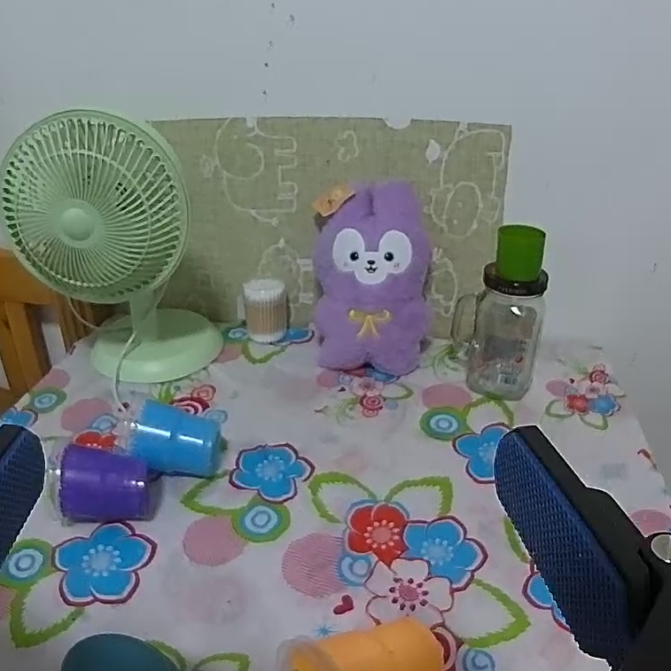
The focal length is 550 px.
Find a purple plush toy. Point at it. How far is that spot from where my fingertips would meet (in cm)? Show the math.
Where the fingertips would meet: pixel (273, 425), depth ≈ 12.9 cm
Purple plush toy: pixel (372, 246), depth ≈ 61.8 cm
Ahead = object depth - fingertip depth = 61.8 - 12.9 = 48.9 cm
Right of the fingertips ≈ 11.8 cm
Down from the fingertips ≈ -6.9 cm
Distance = √(ahead² + right² + down²) = √(48.9² + 11.8² + (-6.9)²) = 50.8 cm
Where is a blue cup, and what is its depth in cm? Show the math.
Pixel: (181, 442)
Edge pixels: (130, 427), (218, 455)
Span in the image = √((218 - 130)² + (455 - 427)²) = 92 px
Real span ≈ 8.2 cm
Distance = focal length × real span / span in the image = 550 × 8.2 / 92 = 49.0 cm
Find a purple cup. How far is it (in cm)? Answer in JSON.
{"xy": [92, 482], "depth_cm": 40.4}
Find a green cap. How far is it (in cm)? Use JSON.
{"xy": [520, 242], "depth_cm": 50.9}
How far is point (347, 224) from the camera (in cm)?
63.5
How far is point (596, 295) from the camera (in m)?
0.640
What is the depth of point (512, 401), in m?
0.559
